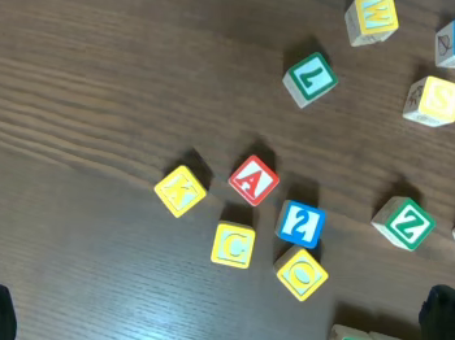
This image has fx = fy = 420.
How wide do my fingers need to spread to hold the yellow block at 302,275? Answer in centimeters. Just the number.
3.5
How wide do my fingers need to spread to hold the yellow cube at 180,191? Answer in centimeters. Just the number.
3.1
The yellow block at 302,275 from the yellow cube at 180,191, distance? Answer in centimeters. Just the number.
11.3
